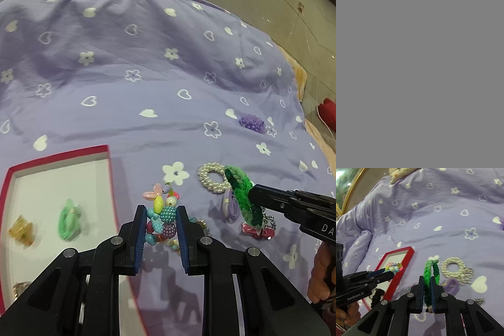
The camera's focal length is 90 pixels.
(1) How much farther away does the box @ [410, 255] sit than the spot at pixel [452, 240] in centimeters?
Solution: Approx. 6.6 cm.
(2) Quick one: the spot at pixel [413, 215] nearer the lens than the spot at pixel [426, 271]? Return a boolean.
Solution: False
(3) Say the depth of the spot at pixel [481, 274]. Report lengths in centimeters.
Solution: Approx. 14.3 cm.
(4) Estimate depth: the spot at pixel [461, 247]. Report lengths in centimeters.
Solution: Approx. 21.9 cm.
